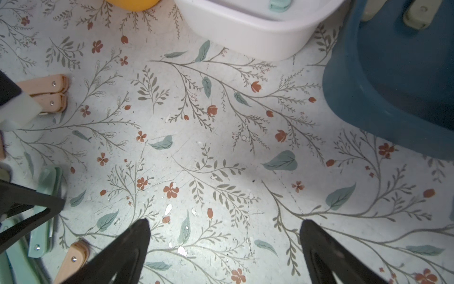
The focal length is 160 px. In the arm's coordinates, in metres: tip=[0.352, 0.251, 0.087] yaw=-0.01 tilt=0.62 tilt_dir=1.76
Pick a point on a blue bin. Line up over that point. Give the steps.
Blue bin: pixel (388, 75)
Spot straight below the gripper: (235, 202)
Gap right in the image ≈ 0.150 m
Gap up in the image ≈ 0.117 m
Image right, in the arm's axes = (cos(yaw), sin(yaw)) = (cos(-0.01), sin(-0.01)) = (1.000, -0.010)
Image up, in the arm's axes = (-sin(yaw), cos(yaw)) = (0.010, 1.000)
Move = gap right · image right + gap up · image up = 0.150 · (1.000, -0.010) + 0.117 · (0.010, 1.000) = (0.151, 0.116) m
Goal = tip + move = (0.352, 0.251) + (0.151, 0.116) = (0.503, 0.367) m
Distance to move = √(0.151² + 0.116²) = 0.190 m
Lined up before moving (within 0.02 m)? 0.190 ≥ 0.02, so no
